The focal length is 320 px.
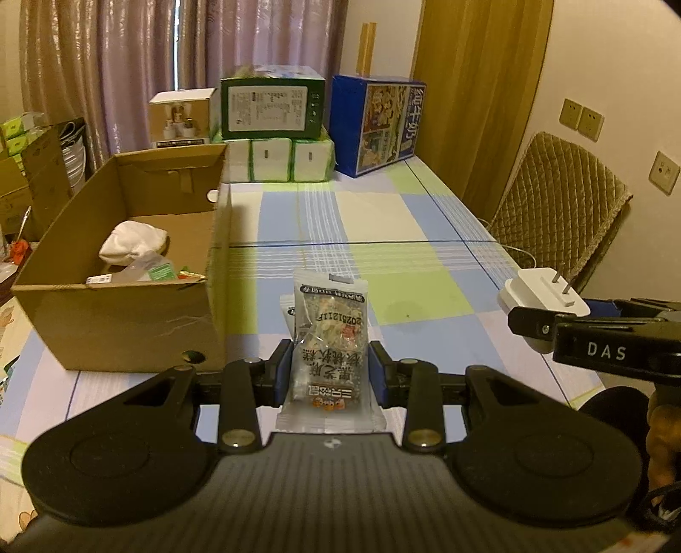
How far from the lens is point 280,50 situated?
50.63 inches

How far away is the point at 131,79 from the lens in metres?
1.163

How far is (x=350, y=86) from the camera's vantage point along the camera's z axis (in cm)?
58.9

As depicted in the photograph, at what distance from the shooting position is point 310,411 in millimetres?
132

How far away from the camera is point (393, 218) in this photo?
1.949ft

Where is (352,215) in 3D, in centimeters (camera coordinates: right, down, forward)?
(3.7, -10.0, 58.6)

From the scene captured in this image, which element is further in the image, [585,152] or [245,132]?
[585,152]

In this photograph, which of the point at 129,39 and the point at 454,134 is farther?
the point at 129,39

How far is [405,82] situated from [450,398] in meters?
0.769

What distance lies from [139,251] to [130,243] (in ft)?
0.069

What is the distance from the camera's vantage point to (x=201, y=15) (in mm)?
1039

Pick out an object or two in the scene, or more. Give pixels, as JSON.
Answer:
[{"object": "clear snack packet", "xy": [327, 348]}]

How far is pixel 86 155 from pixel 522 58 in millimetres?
2023

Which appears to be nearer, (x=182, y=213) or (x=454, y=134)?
(x=182, y=213)

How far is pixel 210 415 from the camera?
0.270 meters

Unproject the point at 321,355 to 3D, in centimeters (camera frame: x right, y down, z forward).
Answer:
(-0.5, 3.9, 14.2)

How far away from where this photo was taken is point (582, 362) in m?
0.114

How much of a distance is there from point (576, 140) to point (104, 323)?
1.187 metres
